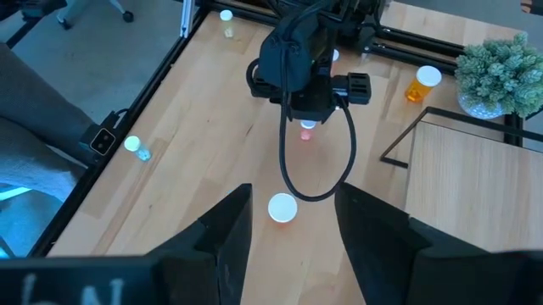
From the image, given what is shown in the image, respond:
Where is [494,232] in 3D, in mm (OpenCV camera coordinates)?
(271, 97, 328)

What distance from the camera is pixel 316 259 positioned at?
1.502 ft

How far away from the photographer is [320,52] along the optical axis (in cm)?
31.5

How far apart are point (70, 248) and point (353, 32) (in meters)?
0.708

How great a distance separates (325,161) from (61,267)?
513 mm

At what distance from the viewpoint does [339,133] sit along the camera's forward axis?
55.4 centimetres

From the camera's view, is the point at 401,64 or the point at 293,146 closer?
the point at 293,146

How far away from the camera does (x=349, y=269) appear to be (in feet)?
1.477

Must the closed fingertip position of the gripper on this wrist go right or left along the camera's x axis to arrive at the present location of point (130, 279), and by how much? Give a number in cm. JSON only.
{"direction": "left", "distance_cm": 2.9}

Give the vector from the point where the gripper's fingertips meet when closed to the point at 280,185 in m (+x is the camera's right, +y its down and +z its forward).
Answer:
(0.010, 0.043, 0.403)

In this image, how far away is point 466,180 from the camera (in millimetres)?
356

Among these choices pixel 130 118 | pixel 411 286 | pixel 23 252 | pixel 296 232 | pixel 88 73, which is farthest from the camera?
pixel 88 73

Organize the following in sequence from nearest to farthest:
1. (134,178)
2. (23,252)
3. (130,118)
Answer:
1. (134,178)
2. (130,118)
3. (23,252)

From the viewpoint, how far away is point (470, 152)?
0.370m

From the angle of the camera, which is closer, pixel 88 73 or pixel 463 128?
pixel 463 128

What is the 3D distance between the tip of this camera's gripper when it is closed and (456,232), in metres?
0.319

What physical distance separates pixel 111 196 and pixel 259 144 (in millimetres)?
293

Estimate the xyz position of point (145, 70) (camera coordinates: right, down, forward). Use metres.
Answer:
(-0.754, -0.496, 1.668)

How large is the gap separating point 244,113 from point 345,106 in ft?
0.760

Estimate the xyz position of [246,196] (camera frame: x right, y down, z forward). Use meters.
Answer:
(-0.008, 0.015, 0.093)

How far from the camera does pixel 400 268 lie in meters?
0.067

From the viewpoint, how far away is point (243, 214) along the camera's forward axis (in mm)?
82

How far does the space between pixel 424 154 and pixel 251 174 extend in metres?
0.289

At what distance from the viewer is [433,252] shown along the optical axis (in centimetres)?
5.8

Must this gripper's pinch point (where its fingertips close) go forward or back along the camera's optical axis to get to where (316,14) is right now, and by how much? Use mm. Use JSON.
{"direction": "forward", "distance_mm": 192}

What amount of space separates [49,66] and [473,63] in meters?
2.170

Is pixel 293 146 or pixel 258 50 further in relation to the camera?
pixel 258 50
